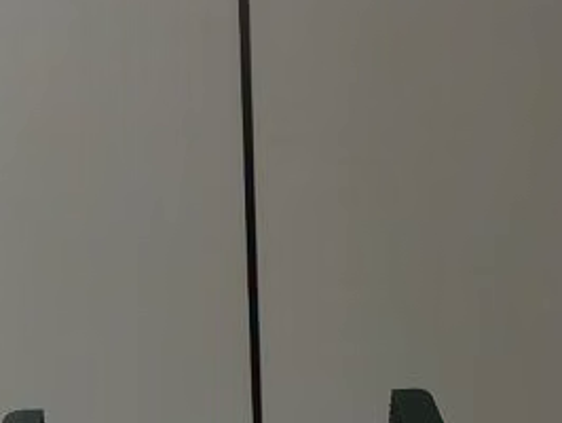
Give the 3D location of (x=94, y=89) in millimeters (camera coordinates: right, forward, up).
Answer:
(-77, 338, 50)

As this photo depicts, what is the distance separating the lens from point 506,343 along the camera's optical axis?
0.34 m

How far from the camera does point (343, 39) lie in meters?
0.32

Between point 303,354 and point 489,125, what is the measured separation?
0.395 feet

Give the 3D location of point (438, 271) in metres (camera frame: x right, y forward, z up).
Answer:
(0.062, 0.340, -0.024)

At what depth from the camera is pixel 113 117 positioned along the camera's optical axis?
0.34m

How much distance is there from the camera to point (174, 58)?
0.33 m

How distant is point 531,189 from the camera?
0.33 meters

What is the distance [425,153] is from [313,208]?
0.161 ft

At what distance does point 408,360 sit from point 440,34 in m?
0.13

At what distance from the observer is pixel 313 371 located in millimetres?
358

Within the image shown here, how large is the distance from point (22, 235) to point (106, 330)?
5.6 centimetres

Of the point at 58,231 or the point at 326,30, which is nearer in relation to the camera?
the point at 326,30

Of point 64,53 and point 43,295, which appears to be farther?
point 43,295

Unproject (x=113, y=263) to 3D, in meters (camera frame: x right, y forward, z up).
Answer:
(-0.073, 0.356, -0.022)

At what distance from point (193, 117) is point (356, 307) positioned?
103 millimetres

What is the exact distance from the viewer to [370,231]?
0.34m

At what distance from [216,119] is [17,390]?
0.16 meters

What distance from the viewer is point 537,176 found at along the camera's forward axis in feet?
1.07

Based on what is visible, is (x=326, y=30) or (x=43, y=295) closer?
(x=326, y=30)

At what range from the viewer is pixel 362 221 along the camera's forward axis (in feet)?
1.11
